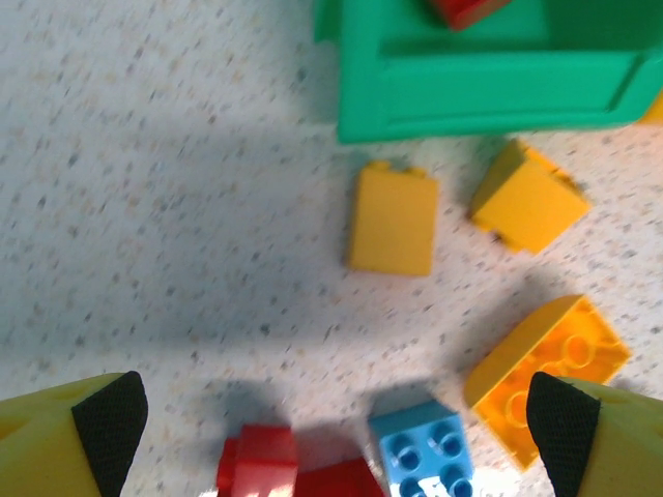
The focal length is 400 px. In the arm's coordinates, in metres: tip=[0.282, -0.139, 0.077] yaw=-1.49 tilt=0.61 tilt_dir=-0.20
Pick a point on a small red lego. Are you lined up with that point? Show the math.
Small red lego: at (259, 461)
Where the gripper would land if it went straight down: (305, 352)
Error right in the image ≈ -0.016 m
Error up in the image ≈ -0.029 m
Image right, in the arm's axes = (cos(yaw), sin(yaw)) = (cos(-1.49), sin(-1.49)) = (0.081, -0.997)
Image up, in the arm's axes = (-sin(yaw), cos(yaw)) = (0.997, 0.081)
Move = error right * image right + error up * image up = -0.016 * (0.081, -0.997) + (-0.029) * (0.997, 0.081) = (-0.030, 0.014) m
Target = tip + move = (0.282, -0.139) + (-0.030, 0.014) = (0.252, -0.125) m
Length of the move = sqrt((-0.030)^2 + 0.014^2) = 0.033 m
Lined up (within 0.02 m)? 0.033 >= 0.02, so no
